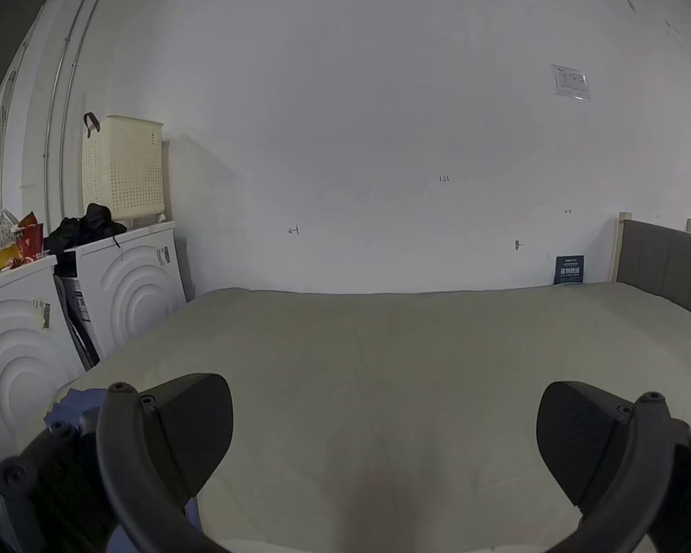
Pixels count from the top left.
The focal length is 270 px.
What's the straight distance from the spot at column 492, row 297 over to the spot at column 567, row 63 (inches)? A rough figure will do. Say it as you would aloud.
Forty-seven inches

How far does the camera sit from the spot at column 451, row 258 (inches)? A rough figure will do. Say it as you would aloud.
Forty-three inches

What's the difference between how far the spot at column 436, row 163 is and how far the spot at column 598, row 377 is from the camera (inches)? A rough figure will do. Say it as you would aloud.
Twenty-three inches

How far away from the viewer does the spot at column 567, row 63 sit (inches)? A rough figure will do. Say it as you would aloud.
Twenty-eight inches

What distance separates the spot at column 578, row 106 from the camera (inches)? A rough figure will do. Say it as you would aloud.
Thirty inches

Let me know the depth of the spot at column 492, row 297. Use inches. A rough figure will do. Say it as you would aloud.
Thirty-seven inches

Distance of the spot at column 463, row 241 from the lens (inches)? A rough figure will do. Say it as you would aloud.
Forty-two inches

